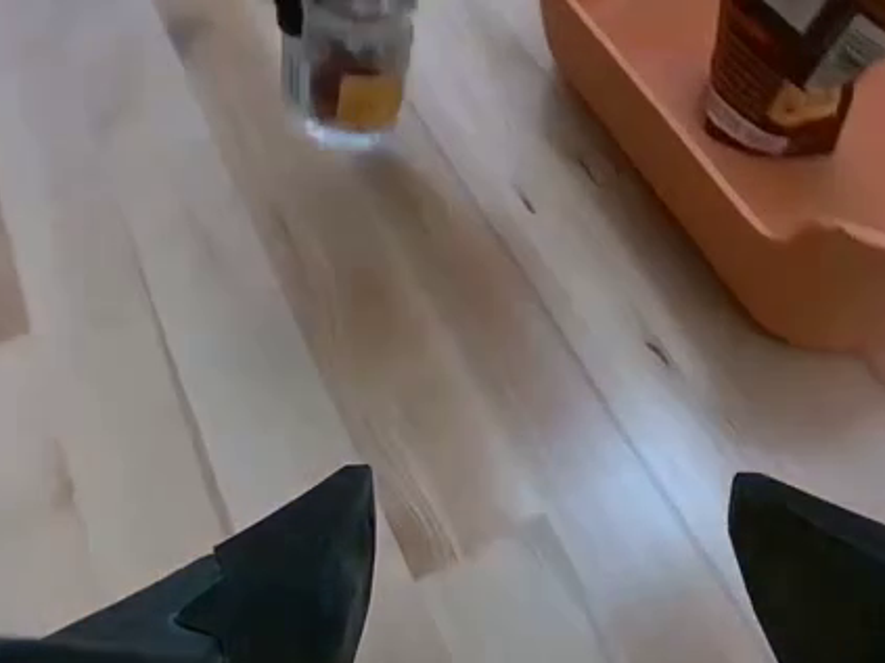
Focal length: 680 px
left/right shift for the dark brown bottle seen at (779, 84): Right by 8.0 cm.
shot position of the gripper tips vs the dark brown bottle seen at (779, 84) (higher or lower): Lower.
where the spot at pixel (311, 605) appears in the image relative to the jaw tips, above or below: Below.
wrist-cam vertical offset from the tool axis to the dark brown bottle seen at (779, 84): Up by 6.8 cm.
